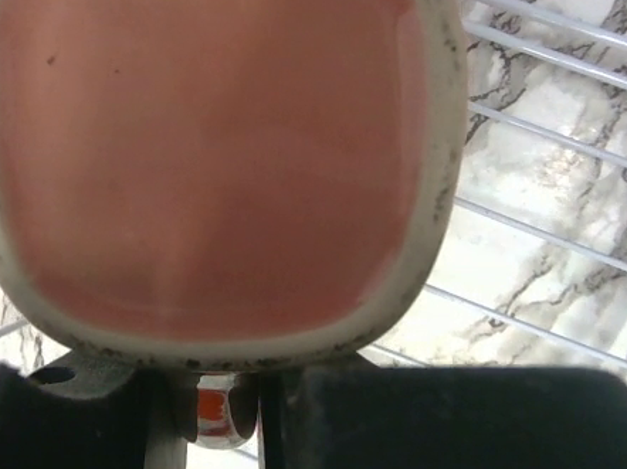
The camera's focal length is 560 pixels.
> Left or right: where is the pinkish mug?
Left.
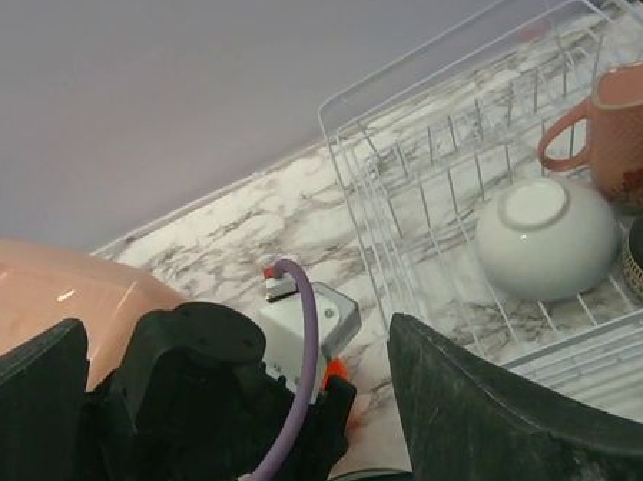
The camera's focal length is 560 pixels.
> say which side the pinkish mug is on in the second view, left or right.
Right.
